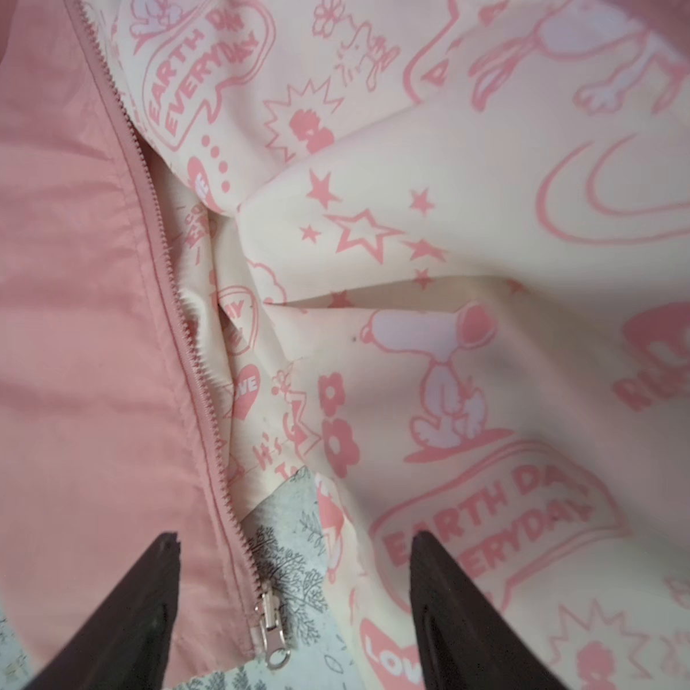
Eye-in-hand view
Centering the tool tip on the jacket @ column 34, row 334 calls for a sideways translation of 15 centimetres left.
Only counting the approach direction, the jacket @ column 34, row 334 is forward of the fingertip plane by 15 centimetres.
